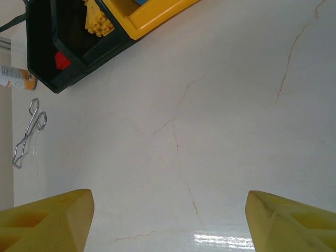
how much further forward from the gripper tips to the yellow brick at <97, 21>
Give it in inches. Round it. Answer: Approximately 11 inches.
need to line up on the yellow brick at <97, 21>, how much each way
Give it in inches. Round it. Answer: Go 4 inches to the left and 3 inches up.
